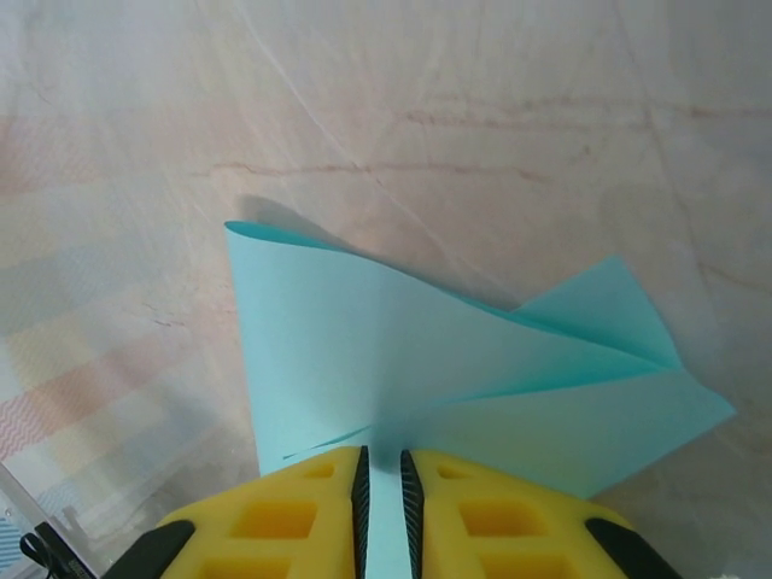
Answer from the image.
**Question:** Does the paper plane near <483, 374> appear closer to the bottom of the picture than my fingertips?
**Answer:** No.

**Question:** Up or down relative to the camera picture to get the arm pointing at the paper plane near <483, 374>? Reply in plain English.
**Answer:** As shown by the wrist cam, the gripper reaches the paper plane near <483, 374> in aim by moving up.

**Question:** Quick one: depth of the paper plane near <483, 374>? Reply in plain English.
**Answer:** The paper plane near <483, 374> lies at roughly 7.3 centimeters from the camera.

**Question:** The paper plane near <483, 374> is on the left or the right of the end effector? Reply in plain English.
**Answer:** In the photo, the paper plane near <483, 374> is found to the right of the gripper.

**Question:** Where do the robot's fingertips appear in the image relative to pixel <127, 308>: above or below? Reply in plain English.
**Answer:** The robot's fingertips appear below pixel <127, 308> in the image.

